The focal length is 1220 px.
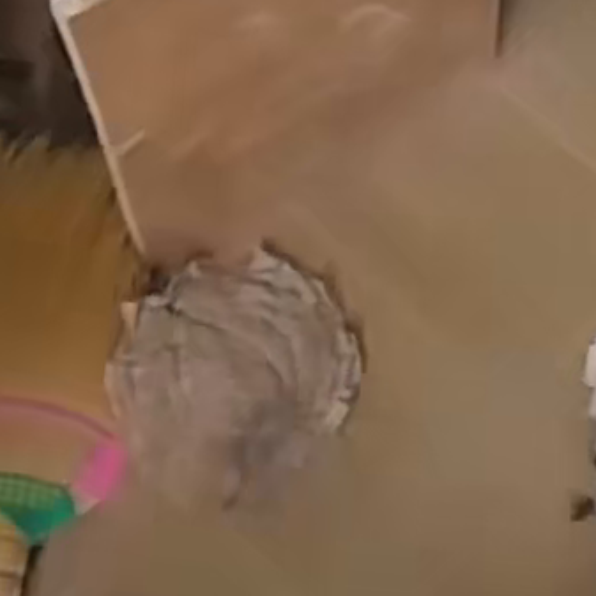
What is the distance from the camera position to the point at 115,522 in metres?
0.842

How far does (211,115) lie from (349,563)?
0.316 meters

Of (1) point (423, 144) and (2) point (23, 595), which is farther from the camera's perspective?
(1) point (423, 144)

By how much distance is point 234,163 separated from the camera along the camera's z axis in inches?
35.06

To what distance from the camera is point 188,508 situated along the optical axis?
850mm

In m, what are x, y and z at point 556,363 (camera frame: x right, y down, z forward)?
(0.181, 0.045, 0.867)

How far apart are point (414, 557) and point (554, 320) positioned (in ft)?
0.628

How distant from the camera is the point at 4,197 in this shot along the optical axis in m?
0.892

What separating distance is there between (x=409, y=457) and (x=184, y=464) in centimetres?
15.5

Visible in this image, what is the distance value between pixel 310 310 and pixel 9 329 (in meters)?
0.216

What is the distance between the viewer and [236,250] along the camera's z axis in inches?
37.01

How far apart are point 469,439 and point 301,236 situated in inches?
7.91

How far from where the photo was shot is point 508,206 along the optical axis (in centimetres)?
90.5

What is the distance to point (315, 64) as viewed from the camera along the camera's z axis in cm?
85.8

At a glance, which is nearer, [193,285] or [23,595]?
[23,595]

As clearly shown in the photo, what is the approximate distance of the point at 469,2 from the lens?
34.95 inches

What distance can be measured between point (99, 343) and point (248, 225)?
15.0 cm

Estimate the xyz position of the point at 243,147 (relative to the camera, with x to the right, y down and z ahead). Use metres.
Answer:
(-0.040, -0.110, 0.883)

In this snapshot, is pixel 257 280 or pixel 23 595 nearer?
pixel 23 595

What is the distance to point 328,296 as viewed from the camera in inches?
35.97

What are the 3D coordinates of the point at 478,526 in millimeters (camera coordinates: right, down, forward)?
(121, 151, 842)
